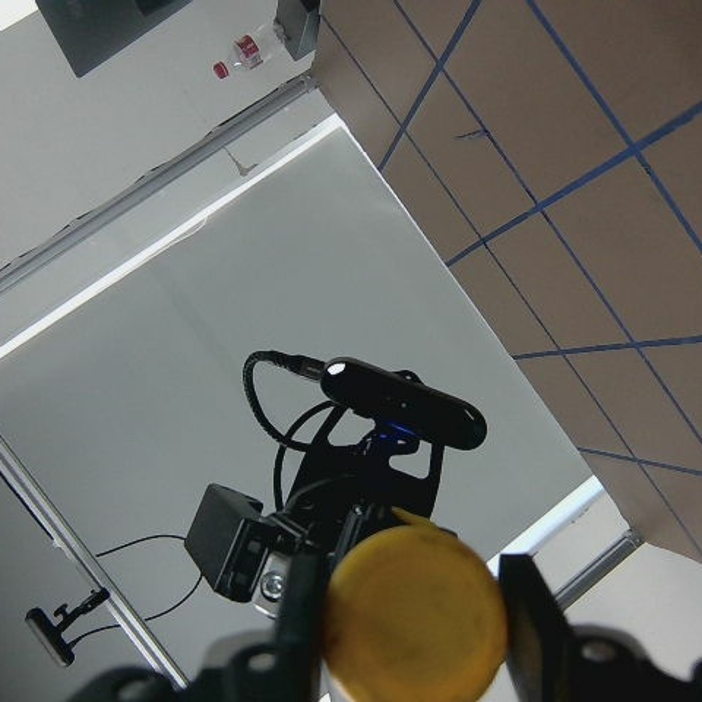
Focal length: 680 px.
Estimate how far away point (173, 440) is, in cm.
211.6
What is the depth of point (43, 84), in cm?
220.7
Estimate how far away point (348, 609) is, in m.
0.148
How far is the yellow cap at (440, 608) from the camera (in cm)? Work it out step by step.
Actual size ≈ 3.9 cm
Opposite edges: (325, 608), (503, 608)
Size in the image = 503 - 325 = 178 px
Distance from the camera = focal length · actual size / size in the image = 680 · 3.9 / 178 = 14.9 cm
